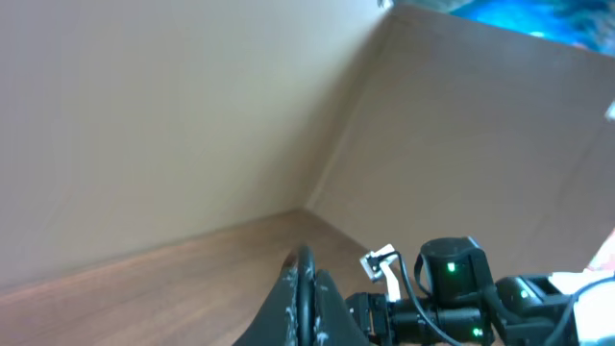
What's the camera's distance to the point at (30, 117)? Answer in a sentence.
The z-distance from the camera to the point at (30, 117) is 35.0 cm.

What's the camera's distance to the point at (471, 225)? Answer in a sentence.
The z-distance from the camera to the point at (471, 225) is 92.2 cm.

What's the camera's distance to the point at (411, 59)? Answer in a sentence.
The z-distance from the camera to the point at (411, 59) is 97.5 cm.

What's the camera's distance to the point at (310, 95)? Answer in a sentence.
The z-distance from the camera to the point at (310, 95) is 82.9 cm.

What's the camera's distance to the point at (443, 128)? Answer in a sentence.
The z-distance from the camera to the point at (443, 128) is 94.4 cm.

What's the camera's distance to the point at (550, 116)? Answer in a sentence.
The z-distance from the camera to the point at (550, 116) is 81.4 cm.

